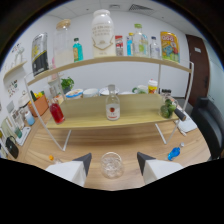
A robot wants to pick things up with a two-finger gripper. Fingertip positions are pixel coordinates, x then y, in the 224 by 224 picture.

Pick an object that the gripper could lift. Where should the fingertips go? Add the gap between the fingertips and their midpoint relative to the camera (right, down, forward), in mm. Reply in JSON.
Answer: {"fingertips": [[98, 170], [125, 164]], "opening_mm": 90, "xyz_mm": [0, 180, 246]}

